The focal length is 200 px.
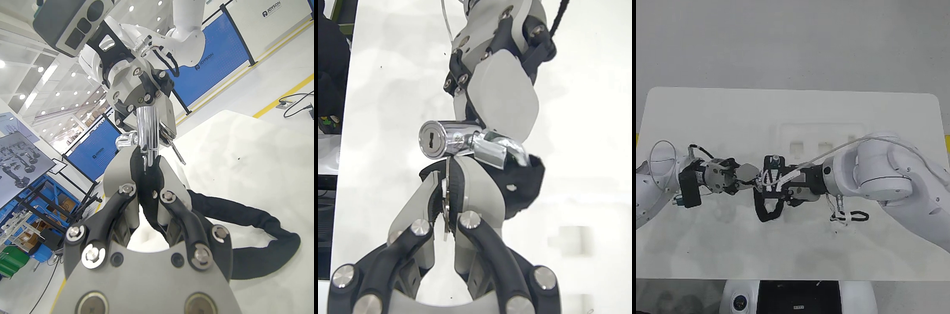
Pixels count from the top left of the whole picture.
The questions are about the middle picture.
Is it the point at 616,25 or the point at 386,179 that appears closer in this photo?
the point at 386,179

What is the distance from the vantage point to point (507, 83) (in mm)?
144

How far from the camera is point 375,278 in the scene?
0.187 ft

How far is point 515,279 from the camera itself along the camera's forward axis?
2.51 inches

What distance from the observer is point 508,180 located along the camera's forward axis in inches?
5.83

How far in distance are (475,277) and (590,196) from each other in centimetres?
25.8

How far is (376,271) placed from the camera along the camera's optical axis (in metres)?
0.059

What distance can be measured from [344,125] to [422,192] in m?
0.341

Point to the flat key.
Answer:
(445,197)

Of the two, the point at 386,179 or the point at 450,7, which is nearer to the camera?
the point at 386,179

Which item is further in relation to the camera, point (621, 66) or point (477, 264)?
point (621, 66)

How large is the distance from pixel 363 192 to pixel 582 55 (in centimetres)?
45.1

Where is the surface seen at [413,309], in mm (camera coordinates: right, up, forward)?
(-18, -45, 54)

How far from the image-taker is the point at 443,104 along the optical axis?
357 mm

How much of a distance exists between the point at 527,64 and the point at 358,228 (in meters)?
0.340

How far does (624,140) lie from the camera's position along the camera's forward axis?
34.1 centimetres

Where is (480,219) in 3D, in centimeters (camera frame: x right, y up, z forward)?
(0.2, -2.7, 8.4)

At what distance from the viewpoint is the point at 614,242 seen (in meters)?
0.275
